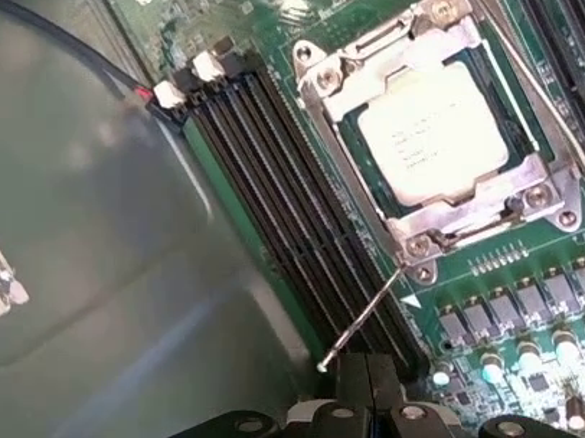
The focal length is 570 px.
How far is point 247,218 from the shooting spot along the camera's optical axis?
0.787 ft

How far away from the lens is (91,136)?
0.20 meters

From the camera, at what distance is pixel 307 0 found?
20.2 cm

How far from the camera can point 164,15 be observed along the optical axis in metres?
0.22

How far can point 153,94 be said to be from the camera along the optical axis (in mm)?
225

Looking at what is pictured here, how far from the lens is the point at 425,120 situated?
193mm

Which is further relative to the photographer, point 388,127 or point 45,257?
point 388,127

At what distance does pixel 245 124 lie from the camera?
0.741ft

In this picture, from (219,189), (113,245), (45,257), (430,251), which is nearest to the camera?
(45,257)

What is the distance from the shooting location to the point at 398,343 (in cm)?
23.1

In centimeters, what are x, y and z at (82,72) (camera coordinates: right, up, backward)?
(-7.5, 5.3, -20.7)

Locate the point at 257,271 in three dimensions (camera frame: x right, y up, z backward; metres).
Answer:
(-0.015, -0.023, -0.247)

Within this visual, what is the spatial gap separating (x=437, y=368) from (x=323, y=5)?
14.9cm

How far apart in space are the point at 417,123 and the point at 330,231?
0.06 m

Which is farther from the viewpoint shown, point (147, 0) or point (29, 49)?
point (147, 0)

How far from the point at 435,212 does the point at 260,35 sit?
0.305 feet

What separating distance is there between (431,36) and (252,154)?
0.267 feet

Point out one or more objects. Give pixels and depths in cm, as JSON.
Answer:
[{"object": "dark square metal-framed socket", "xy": [481, 208], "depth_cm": 19.6}, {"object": "thin metal lever", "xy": [368, 310], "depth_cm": 23.1}]
